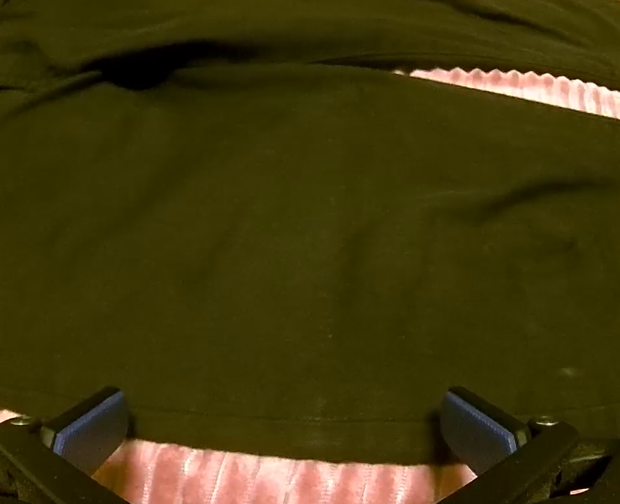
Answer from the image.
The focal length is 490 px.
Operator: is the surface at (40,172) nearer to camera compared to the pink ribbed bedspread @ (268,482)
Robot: No
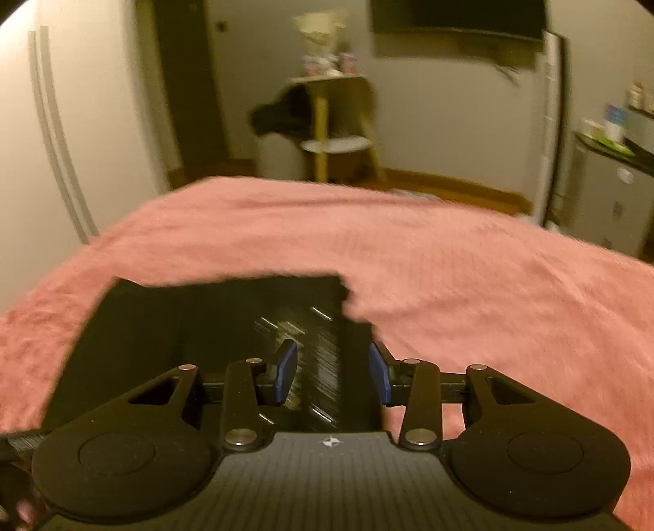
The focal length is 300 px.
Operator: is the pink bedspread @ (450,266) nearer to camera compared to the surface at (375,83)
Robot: Yes
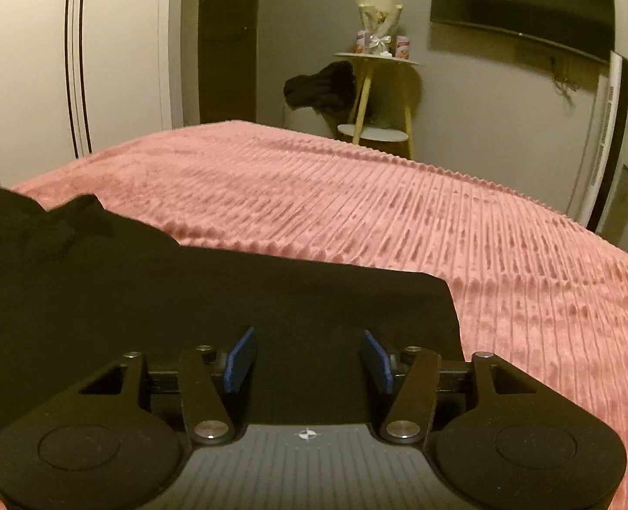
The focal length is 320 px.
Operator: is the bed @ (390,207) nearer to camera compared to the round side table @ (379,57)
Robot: Yes
